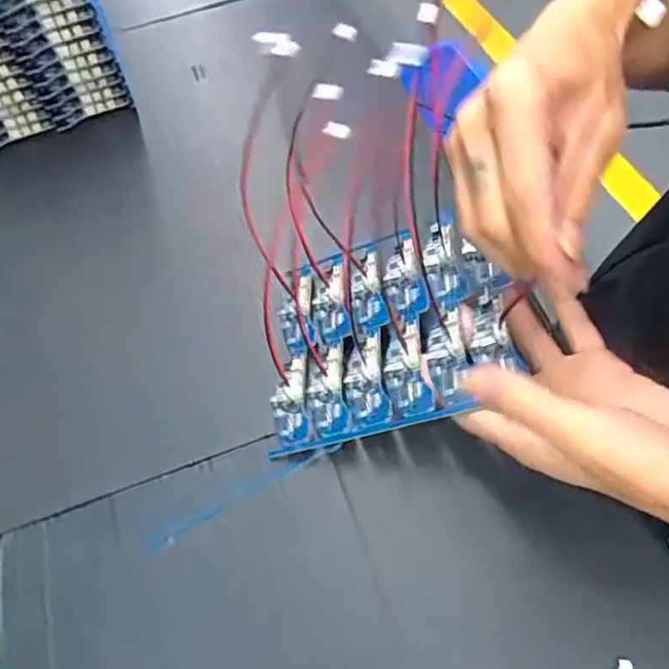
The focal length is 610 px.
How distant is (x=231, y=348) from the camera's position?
20.37 inches

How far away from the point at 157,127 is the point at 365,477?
38.3 cm

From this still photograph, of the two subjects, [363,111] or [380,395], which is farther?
[363,111]

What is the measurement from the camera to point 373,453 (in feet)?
1.18

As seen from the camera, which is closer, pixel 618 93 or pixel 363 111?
pixel 618 93

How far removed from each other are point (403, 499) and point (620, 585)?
0.399 ft

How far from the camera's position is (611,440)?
0.795ft

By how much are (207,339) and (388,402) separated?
0.22m

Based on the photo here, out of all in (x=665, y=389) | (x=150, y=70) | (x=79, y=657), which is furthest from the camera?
(x=150, y=70)

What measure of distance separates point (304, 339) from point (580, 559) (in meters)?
0.21

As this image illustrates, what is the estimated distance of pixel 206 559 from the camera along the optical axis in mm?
345

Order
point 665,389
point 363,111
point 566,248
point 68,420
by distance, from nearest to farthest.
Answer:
point 566,248, point 665,389, point 68,420, point 363,111

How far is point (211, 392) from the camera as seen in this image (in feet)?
1.64

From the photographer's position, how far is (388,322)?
369 millimetres

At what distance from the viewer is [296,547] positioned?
13.49 inches

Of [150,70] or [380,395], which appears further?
[150,70]

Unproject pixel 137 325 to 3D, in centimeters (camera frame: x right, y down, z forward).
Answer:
(-15.4, -0.7, 50.4)

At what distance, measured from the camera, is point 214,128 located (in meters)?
0.57

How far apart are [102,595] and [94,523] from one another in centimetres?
4.0

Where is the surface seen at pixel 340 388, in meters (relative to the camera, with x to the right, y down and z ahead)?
(0.005, 0.032, 0.359)

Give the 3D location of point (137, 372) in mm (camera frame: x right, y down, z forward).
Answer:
(-151, 30, 494)

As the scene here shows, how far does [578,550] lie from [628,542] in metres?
0.03

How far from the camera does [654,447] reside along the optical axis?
242 mm
